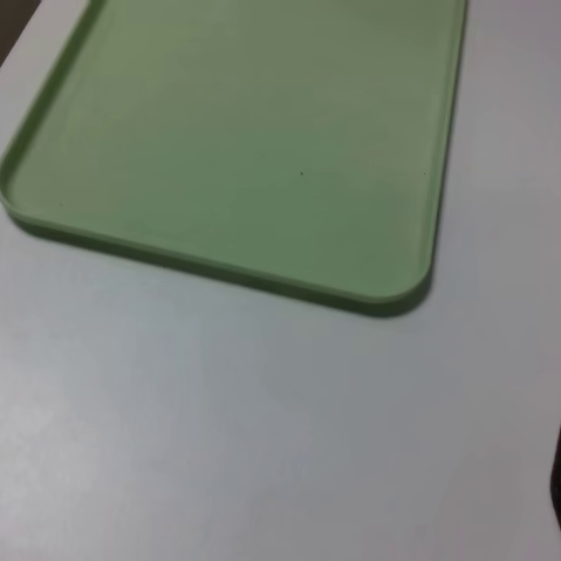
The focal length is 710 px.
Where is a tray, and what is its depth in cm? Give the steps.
Pixel: (257, 143)
Edges: (35, 105), (444, 159)
Apparent span = sqrt((444 - 35)^2 + (159 - 105)^2) = 413 px
Physical span: about 27.3 cm
Depth = focal length * physical span / apparent span = 710 * 27.3 / 413 = 46.9 cm
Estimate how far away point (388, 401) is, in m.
0.382
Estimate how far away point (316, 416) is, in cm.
37.6
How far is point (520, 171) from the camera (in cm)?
47.4
